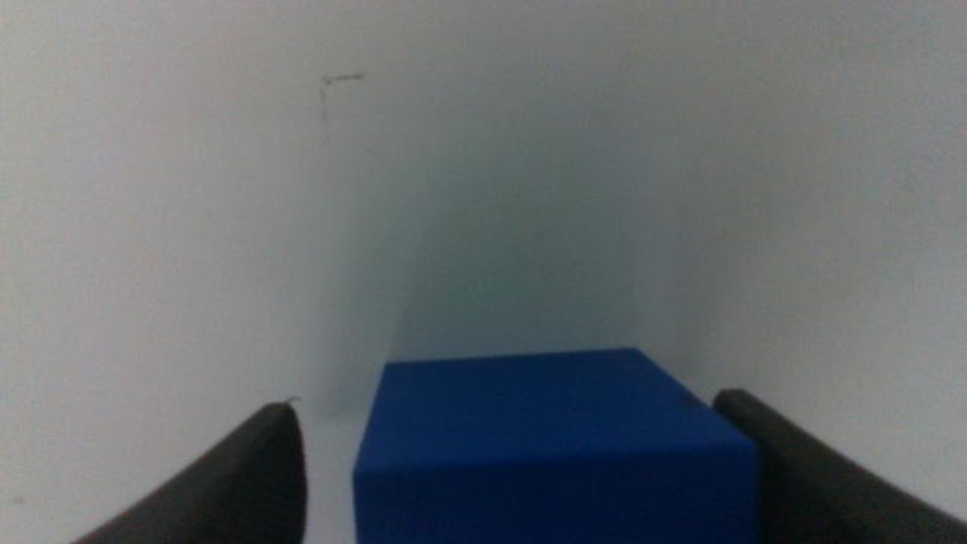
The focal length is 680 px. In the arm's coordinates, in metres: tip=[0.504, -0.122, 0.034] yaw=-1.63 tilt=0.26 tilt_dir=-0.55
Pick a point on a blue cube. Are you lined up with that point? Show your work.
Blue cube: pixel (552, 445)
Spot straight below the gripper: (505, 450)
Gap right in the picture ≈ 0.004 m
Gap up in the picture ≈ 0.008 m
Picture right, in the arm's axes = (cos(yaw), sin(yaw)) = (cos(-1.63), sin(-1.63)) = (-0.059, -0.998)
Picture up, in the arm's axes = (-sin(yaw), cos(yaw)) = (0.998, -0.059)
Move = gap right * picture right + gap up * picture up = 0.004 * (-0.059, -0.998) + 0.008 * (0.998, -0.059) = (0.008, -0.004) m
New position = tip + move = (0.504, -0.122) + (0.008, -0.004) = (0.512, -0.126) m
Length of the move = sqrt(0.008^2 + (-0.004)^2) = 0.009 m
Lined up (within 0.02 m)? 0.009 < 0.02, so yes
